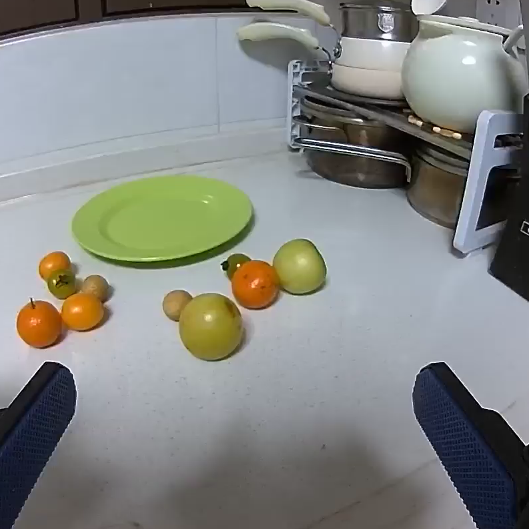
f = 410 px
**Suppose a robot labels objects in order along a horizontal pass, and the green apple at x=299, y=266 gets a later label than the big yellow-green fruit at x=211, y=320. Did it start at the left or right?**
Left.

**Because of the green plate at x=166, y=218, which side of the frame is the risky lane, right or left?**
Left.

**If a divider were set up midway between the green apple at x=299, y=266 and the big yellow-green fruit at x=211, y=320, which compartment would the green apple at x=299, y=266 end up in, from the camera's view: left or right?**
Right.

